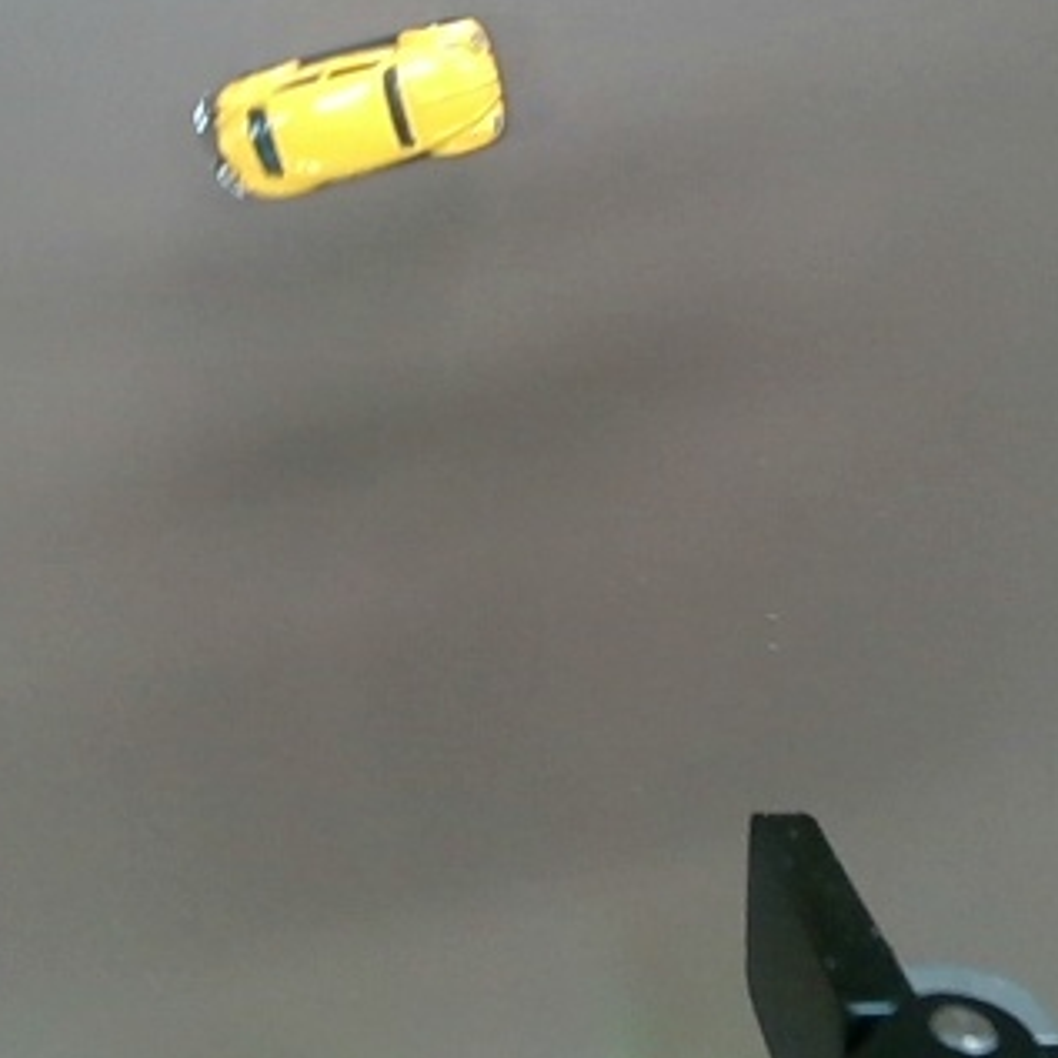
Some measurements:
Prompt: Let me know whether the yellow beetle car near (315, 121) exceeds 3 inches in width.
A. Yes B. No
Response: B

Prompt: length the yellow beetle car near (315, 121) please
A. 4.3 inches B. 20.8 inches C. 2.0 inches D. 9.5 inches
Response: A

